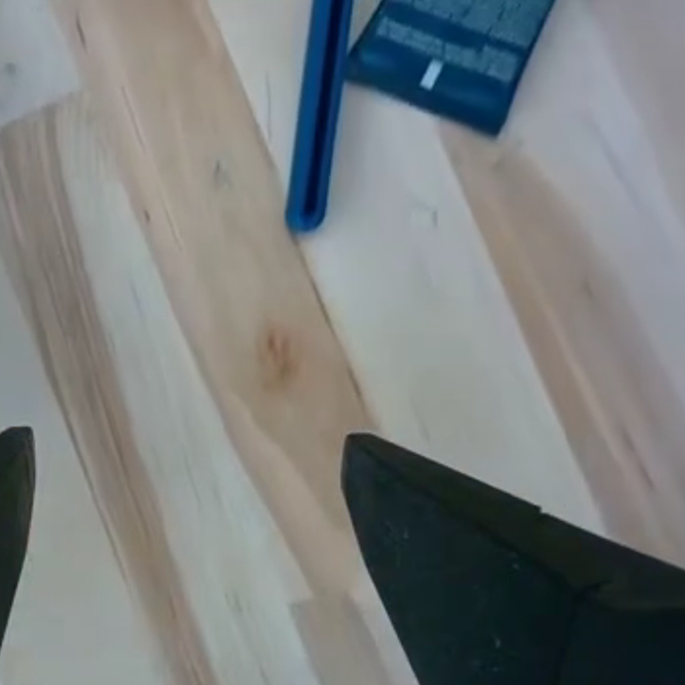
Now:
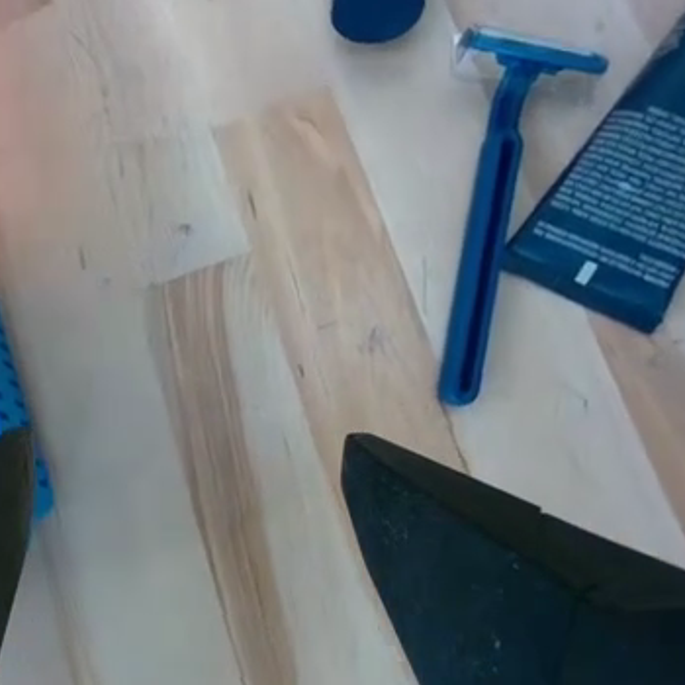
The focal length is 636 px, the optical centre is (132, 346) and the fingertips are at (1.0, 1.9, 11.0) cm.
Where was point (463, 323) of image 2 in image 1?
[307, 144]
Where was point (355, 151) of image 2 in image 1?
out of view
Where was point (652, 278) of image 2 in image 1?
[496, 74]
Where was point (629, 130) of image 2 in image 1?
out of view
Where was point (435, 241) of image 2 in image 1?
[278, 55]
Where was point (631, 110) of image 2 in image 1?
out of view
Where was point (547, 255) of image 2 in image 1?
[391, 58]
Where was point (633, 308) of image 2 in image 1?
[478, 109]
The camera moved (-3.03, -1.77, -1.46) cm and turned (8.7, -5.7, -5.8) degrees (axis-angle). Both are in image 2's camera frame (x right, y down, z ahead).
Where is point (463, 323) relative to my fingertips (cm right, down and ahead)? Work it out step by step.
Match in image 1: (307, 144)
Lens distortion: small
With the camera's turn undone = (307, 144) rotated by (-8.7, 5.7, 5.8) degrees = (385, 263)
Disparity in x = 385 - 463 = -78 px
Pixels from centre = 385 - 132 = 253 px
Depth = (focal length × move right - pixels from centre × move ahead) / disparity = (636 × (-3.03) - 253 × (-1.46)) / (-78) = (-1927.08 - (-369.38)) / (-78) = -1557.7 / (-78) = 20.0 cm
Right of the camera = (x - centre x) × depth / focal length = (463 - 132) × 20.0 / 636 = 10.4 cm
Down from the camera = (y - centre y) × depth / focal length = (323 - 346) × 20.0 / 636 = -0.7 cm
Offset = (right, down, depth) - fingertips = (10.4, -0.7, 20.0) - (1.0, 1.9, 11.0) = (9.4, -2.6, 9.0) cm
Between the fingers? no
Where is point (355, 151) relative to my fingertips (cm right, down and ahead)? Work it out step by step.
Match in image 1: out of view, so can't triangulate
Depth ≈ 22.2 cm
Right of the camera = (x - centre x) × depth / focal length = (355 - 132) × 22.2 / 636 = 7.8 cm
Down from the camera = (y - centre y) × depth / focal length = (151 - 346) × 22.2 / 636 = -6.8 cm
Offset = (right, down, depth) - fingertips = (7.8, -6.8, 22.2) - (1.0, 1.9, 11.0) = (6.8, -8.7, 11.2) cm
Between the fingers? no
